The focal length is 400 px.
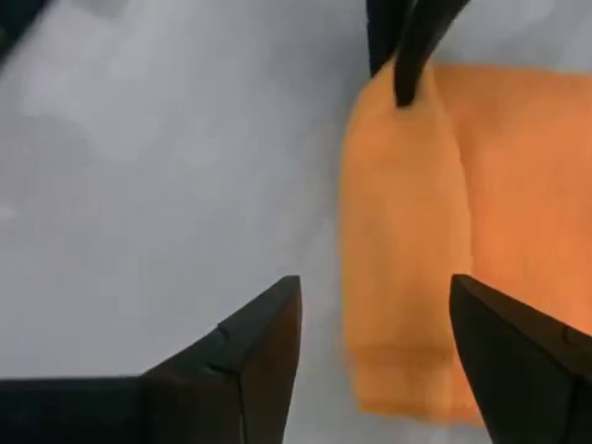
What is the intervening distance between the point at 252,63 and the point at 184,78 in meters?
0.035

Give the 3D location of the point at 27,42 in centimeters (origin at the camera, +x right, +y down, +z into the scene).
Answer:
(-14.2, -9.6, 22.8)

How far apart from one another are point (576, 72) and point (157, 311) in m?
0.231

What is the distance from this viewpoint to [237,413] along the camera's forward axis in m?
0.060

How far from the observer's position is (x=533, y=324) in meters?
0.073

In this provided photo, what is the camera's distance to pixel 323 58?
20.6 cm

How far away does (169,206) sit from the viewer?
192 mm

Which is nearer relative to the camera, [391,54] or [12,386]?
[12,386]

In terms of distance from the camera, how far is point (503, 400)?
0.072m

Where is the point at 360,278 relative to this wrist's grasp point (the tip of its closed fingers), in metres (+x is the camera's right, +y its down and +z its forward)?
(0.005, 0.004, 0.056)

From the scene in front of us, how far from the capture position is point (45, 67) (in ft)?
0.730

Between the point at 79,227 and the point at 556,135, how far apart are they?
0.226 meters

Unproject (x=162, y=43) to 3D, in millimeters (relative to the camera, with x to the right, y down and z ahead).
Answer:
(-70, -94, 219)

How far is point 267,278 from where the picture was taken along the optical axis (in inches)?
6.95

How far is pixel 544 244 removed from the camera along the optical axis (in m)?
0.162

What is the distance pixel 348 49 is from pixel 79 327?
0.182 m

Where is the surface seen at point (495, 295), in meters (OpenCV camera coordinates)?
(0.045, 0.017, 0.086)

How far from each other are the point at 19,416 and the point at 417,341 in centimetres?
13.4

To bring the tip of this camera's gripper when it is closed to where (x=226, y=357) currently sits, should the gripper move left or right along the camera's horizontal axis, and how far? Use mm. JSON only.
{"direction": "left", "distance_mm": 33}

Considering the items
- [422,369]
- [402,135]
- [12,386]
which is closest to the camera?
[12,386]

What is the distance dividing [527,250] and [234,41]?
17.8 cm

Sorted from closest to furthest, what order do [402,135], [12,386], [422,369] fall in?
[12,386], [422,369], [402,135]

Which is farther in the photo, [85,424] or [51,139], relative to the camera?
[51,139]

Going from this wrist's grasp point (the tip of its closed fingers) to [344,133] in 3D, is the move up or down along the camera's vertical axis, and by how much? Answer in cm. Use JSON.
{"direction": "up", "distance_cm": 6.1}

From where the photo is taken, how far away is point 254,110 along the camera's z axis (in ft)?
0.661

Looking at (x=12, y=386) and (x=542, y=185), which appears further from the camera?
(x=542, y=185)

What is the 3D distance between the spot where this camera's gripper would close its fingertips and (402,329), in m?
0.052
